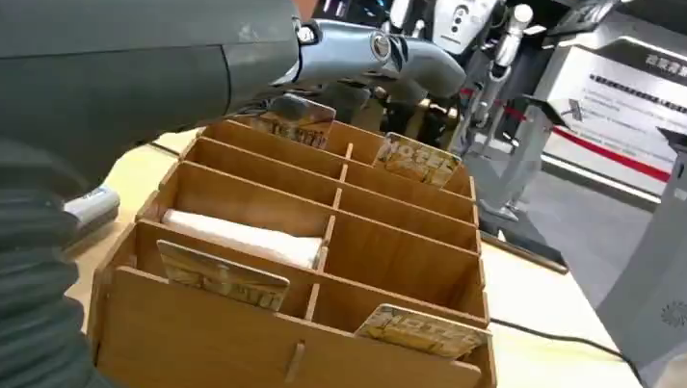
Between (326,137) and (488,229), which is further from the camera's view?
(488,229)

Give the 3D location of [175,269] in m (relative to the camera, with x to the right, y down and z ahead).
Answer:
(-0.073, 0.033, 0.183)

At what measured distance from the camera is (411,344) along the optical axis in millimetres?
211

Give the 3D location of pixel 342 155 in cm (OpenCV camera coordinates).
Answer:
(0.0, -2.9, 31.7)

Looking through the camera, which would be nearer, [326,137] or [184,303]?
[184,303]

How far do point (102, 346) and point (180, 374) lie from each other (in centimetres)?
4.1

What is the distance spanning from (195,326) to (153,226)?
0.054m

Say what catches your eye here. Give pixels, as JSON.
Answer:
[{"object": "box", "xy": [281, 356]}]

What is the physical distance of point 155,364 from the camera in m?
0.215

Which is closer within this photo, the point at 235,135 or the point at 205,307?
the point at 205,307

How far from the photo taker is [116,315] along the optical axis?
0.203m

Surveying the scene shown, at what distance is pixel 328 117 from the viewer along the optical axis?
0.910 ft

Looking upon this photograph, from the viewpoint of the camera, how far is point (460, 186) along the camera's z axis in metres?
0.329

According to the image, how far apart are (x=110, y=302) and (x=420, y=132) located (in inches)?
81.10

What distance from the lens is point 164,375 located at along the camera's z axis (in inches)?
8.58

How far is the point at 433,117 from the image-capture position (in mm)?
2121

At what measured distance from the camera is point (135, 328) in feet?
0.675

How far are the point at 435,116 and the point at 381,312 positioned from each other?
202.9 cm
